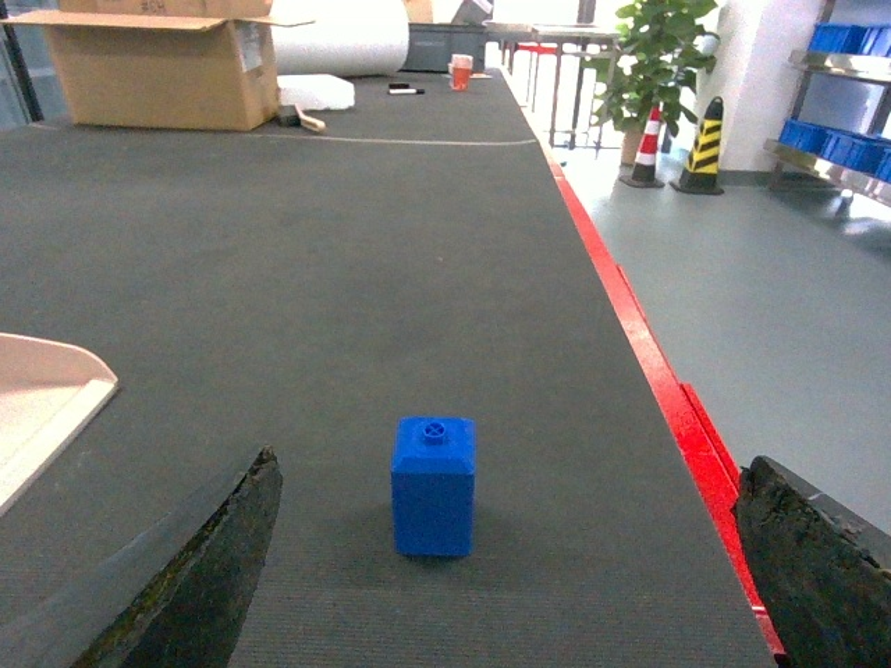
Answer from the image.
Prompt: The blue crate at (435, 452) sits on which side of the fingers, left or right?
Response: left

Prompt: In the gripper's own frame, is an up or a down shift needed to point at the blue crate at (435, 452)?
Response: down

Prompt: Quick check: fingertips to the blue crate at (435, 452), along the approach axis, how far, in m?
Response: 0.158

